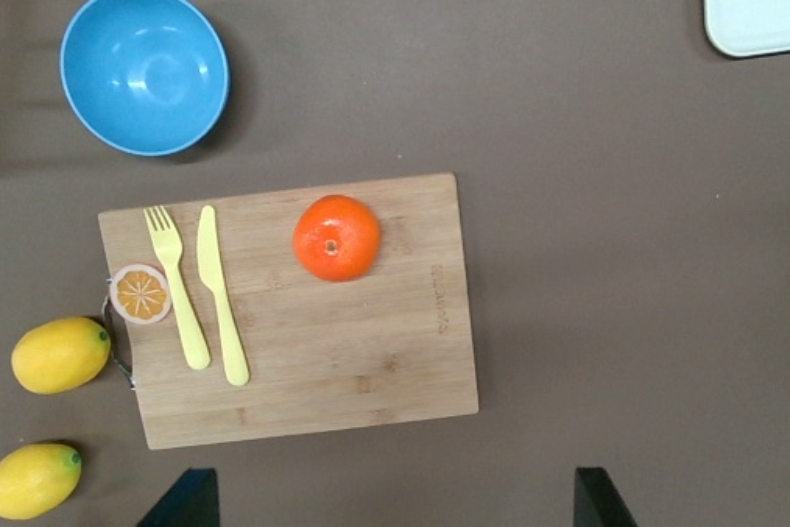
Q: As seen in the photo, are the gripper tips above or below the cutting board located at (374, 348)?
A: below
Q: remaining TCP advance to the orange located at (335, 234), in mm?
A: approx. 346 millimetres
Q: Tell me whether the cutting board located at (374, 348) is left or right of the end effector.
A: left
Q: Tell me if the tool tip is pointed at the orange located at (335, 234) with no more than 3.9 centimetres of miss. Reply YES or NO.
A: NO
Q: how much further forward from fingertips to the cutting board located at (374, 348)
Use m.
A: approx. 0.413 metres
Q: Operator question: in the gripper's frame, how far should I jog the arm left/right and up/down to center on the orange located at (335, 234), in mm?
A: left 74 millimetres / up 47 millimetres
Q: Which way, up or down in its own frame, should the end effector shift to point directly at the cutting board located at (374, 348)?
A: down
